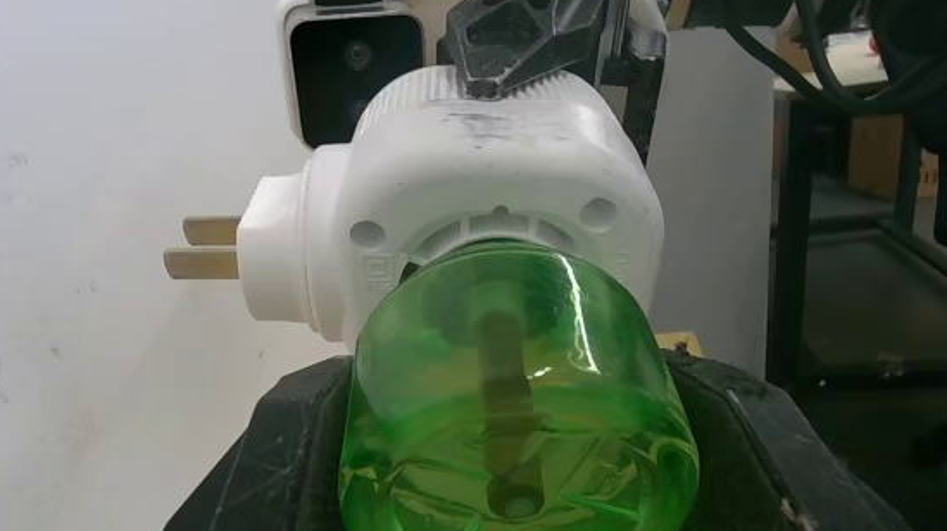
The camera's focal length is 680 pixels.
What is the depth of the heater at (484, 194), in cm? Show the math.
Actual span: about 6.7 cm
Endpoints: (235, 230), (645, 172)
Span in pixels = sqrt((645 - 235)^2 + (230 - 172)^2) = 414 px
Distance from the camera = focal length * actual span / span in pixels = 680 * 6.7 / 414 = 11.0 cm
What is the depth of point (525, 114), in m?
0.107
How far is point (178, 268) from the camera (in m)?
0.130
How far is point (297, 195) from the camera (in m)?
0.117
